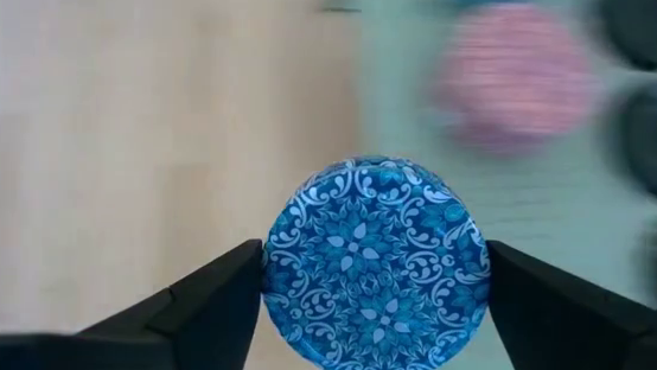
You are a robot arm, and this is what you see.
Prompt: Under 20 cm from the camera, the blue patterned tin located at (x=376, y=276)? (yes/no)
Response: Yes.

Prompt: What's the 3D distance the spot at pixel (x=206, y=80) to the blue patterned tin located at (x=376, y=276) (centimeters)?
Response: 26.7

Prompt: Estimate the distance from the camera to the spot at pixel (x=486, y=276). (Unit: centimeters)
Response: 9.5

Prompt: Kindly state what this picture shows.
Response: The picture shows a round, blue, floral-patterned object between the black fingers of a gripper, with a blurred background containing a pink object and some dark objects.

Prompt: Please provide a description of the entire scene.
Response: A round blue object decorated with white and light blue floral patterns is positioned between two black gripper fingers. Behind it, out of focus, are a pale wood-like surface on the left and a pale green surface on the right. A rounded pink object and some dark rounded objects are also visible toward the right side.

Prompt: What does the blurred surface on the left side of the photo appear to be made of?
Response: It appears to be made of light-coloured wood.

